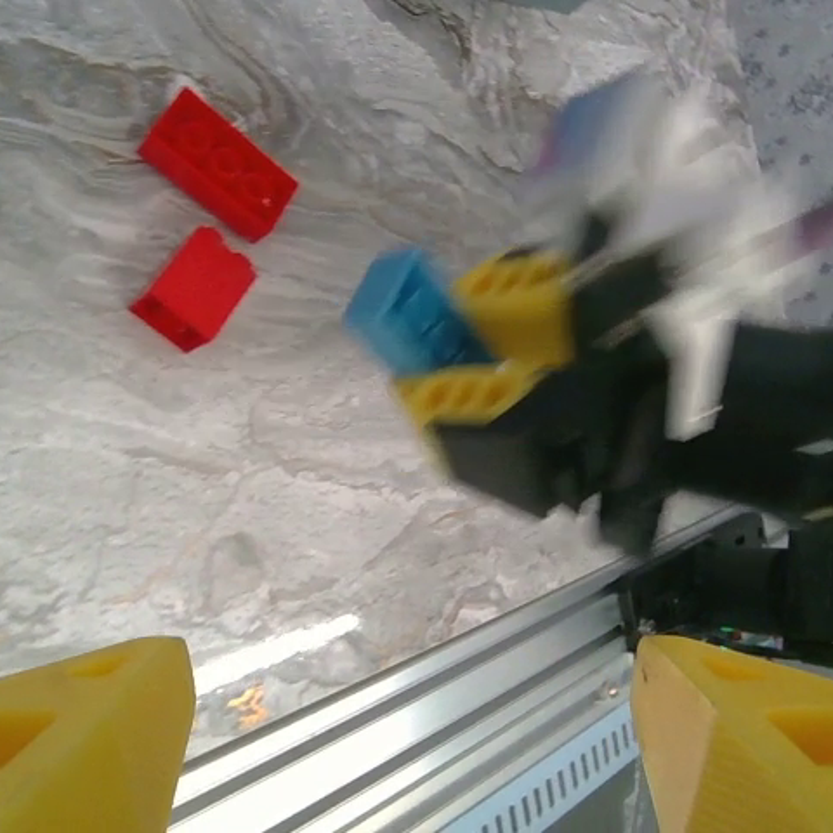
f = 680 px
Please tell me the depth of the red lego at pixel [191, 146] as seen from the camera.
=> Approximately 29.0 centimeters
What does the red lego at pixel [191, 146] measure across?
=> Approximately 3.5 centimeters
